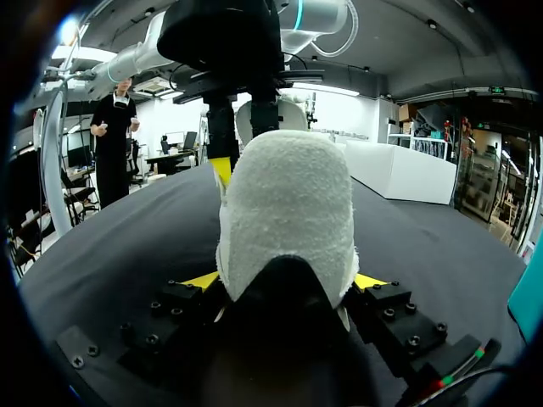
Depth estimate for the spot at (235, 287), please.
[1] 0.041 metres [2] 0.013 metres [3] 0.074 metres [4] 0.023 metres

3

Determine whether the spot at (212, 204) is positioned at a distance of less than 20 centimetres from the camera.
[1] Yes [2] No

2

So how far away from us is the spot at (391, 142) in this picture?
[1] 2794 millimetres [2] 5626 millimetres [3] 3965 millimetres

3

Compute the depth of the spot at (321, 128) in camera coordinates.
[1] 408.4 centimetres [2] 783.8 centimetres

1

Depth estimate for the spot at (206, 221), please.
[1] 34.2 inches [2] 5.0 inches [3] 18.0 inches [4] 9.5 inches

4

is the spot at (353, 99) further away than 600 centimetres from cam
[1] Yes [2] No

2

